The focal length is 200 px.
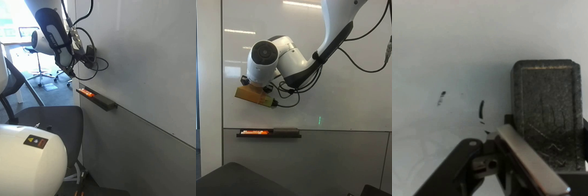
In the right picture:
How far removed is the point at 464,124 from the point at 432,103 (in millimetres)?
33

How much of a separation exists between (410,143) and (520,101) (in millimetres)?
99

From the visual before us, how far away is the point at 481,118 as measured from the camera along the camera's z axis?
0.171 m

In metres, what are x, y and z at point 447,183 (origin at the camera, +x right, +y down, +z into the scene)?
(-0.017, 0.035, 0.082)

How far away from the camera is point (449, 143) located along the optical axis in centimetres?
17.1

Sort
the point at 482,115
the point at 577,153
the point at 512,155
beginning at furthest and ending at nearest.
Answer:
the point at 482,115, the point at 577,153, the point at 512,155

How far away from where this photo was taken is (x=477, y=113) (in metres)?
0.171

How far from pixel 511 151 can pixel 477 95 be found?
79 millimetres

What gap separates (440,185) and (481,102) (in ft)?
0.315

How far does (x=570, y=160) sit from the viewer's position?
5.17 inches

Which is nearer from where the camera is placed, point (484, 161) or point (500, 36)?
point (484, 161)

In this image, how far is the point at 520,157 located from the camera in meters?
0.092

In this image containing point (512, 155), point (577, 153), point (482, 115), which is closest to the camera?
point (512, 155)

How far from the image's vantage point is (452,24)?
0.176 meters

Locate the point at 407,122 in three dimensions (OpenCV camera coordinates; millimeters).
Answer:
(-68, 20, 172)

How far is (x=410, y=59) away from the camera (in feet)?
0.572

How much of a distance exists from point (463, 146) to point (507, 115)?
0.060 metres

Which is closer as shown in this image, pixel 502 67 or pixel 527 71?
pixel 527 71

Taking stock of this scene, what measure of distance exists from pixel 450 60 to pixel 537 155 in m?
0.114

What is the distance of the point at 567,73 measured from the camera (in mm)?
136

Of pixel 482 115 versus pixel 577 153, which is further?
pixel 482 115

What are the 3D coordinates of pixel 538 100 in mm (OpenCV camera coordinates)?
(33, 1, 136)

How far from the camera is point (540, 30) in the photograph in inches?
6.92
